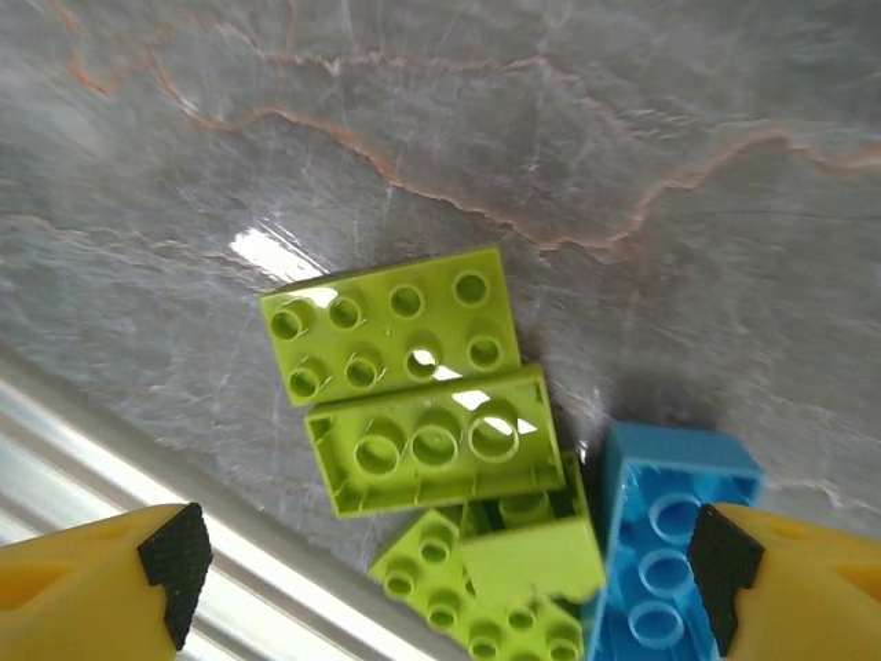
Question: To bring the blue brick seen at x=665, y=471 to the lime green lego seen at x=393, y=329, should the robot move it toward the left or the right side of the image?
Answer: left

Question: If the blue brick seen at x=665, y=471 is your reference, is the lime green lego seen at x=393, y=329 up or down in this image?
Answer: up

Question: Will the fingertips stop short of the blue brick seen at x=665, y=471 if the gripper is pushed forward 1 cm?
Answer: yes

